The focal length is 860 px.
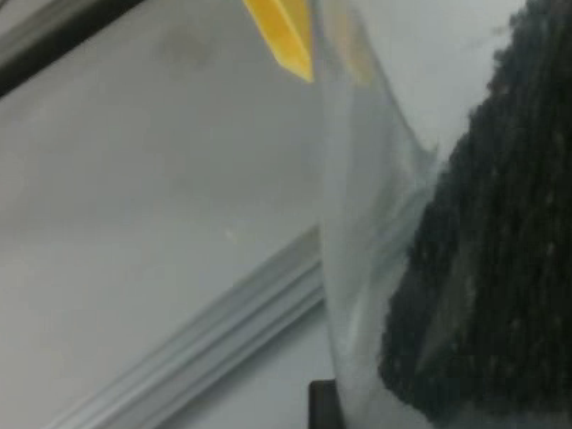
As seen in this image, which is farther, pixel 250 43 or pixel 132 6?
pixel 250 43

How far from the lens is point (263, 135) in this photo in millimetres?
1234

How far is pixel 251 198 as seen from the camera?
45.20 inches

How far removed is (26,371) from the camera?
1.061m

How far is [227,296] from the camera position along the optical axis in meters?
0.937

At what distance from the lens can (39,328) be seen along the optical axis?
1108 millimetres

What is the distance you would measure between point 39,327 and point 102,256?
126mm

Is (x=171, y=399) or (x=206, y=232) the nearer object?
(x=171, y=399)

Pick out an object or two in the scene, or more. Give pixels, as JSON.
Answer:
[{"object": "jar", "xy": [409, 208]}]

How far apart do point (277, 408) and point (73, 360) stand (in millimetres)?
309

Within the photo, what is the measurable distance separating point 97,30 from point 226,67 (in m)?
0.701

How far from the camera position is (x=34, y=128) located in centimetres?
147.4

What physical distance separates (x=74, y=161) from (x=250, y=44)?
1.107ft

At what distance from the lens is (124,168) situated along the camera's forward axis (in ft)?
4.269

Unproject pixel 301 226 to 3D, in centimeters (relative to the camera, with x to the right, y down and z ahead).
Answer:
(1.9, 1.5, 107.3)

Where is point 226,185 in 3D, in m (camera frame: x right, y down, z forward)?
(-0.082, -0.040, 1.187)

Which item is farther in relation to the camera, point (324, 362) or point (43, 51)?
point (324, 362)

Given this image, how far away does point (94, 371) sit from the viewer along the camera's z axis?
1.018 m
